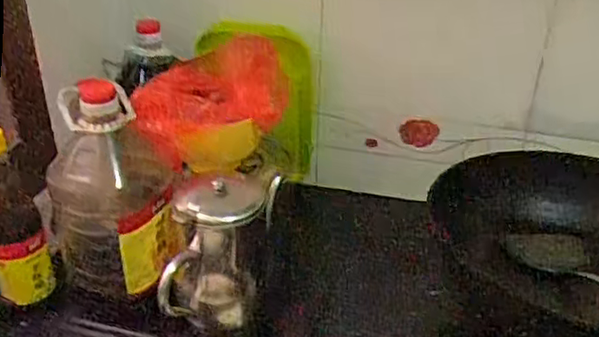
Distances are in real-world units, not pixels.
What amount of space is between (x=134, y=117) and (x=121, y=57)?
0.271 metres

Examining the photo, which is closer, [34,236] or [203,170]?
[34,236]

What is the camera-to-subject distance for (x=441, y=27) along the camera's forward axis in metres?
0.879

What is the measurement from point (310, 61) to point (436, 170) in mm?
257

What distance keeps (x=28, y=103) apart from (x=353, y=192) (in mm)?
498

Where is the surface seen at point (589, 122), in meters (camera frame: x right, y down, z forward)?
(0.402, -0.064, 0.863)

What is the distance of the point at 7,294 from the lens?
72.3 cm

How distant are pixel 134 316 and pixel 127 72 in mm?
378

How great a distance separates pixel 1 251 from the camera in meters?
0.701

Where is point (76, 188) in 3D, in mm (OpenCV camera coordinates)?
(-230, 21, 644)

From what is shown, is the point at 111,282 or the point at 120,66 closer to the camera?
the point at 111,282

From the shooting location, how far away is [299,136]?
931mm

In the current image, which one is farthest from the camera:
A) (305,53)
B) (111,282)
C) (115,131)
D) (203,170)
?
(305,53)

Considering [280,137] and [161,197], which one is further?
[280,137]

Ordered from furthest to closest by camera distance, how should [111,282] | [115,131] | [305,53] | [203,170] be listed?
[305,53] > [203,170] > [111,282] > [115,131]

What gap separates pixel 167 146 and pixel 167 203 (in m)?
0.074

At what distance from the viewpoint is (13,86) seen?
73.7 cm

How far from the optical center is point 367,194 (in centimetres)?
100.1

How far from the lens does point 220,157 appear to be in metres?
0.786

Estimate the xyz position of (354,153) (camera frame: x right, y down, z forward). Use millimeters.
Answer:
(86, -24, 968)

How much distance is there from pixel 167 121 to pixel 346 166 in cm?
33.8

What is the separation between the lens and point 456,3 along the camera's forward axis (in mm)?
801

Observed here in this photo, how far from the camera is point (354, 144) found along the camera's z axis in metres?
0.960
